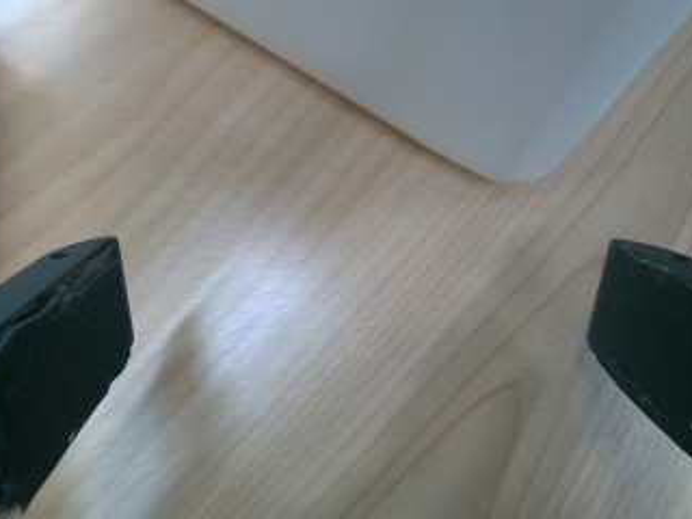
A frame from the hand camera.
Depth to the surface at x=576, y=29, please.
The surface at x=576, y=29 sits about 8.0 centimeters away.
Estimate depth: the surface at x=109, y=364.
Estimated at 7.7 centimeters.
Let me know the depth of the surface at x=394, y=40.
Estimated at 10.6 centimeters.
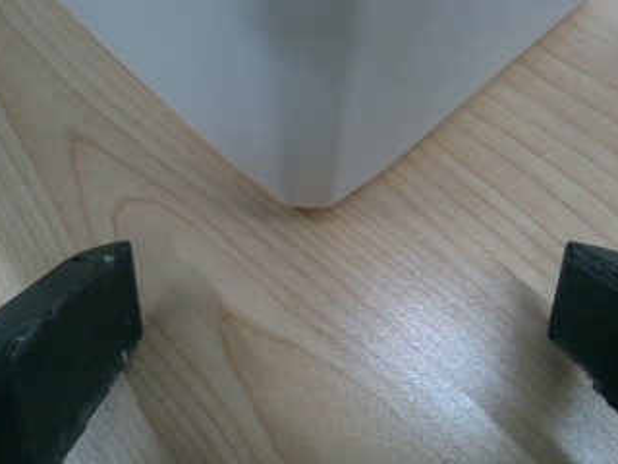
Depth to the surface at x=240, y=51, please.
The surface at x=240, y=51 sits about 6.4 centimeters away.
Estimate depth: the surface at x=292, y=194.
Estimated at 9.4 centimeters.
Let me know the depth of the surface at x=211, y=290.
Estimated at 10.2 centimeters.
